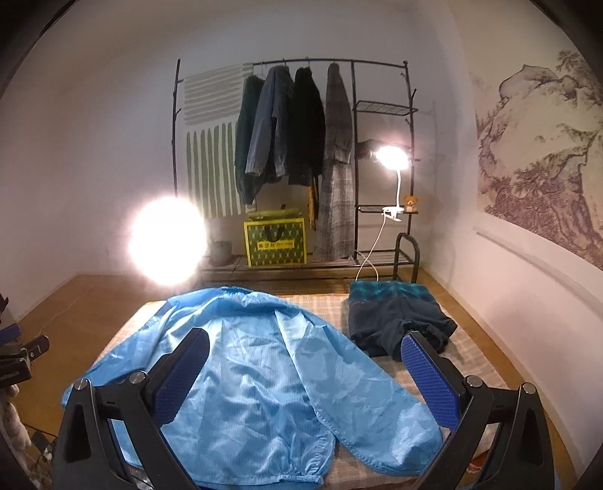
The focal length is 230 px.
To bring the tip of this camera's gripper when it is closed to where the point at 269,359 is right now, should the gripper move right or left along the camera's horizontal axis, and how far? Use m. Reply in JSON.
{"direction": "left", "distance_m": 0.087}

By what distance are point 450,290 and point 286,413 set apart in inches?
60.11

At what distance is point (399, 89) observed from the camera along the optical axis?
1.165m

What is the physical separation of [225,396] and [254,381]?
3.17 inches

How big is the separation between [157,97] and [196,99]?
2.220 ft

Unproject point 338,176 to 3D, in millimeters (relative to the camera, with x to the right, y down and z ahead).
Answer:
(179, -410, 1063)

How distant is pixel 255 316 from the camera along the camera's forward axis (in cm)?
74.3

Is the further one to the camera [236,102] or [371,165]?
[371,165]

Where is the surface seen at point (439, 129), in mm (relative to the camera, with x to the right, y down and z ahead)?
(1058, -1019, 1333)

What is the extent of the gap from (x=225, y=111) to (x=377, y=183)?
1107 mm

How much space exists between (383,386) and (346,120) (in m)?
1.069

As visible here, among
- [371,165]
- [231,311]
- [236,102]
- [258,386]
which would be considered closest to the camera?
[258,386]

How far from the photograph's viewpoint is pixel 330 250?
1159 millimetres

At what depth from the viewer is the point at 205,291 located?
0.839 metres

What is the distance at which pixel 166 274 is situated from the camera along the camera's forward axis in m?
0.900

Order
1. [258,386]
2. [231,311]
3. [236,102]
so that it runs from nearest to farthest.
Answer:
[258,386], [231,311], [236,102]

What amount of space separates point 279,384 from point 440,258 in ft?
5.273

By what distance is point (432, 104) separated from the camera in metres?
1.301

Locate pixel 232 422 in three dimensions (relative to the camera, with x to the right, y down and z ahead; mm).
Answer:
(-143, 330, 376)

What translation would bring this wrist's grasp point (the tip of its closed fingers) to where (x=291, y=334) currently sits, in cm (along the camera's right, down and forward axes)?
(-3.0, 17.3, 51.1)

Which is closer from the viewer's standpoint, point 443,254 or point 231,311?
point 231,311

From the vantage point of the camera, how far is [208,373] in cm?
50.3

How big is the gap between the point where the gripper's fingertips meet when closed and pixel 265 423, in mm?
391

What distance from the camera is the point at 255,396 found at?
0.447 metres

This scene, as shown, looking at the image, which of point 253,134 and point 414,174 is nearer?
point 253,134

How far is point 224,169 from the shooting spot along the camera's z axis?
120.6 centimetres

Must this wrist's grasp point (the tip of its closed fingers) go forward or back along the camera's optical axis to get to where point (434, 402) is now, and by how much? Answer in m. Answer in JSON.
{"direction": "back", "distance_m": 0.055}
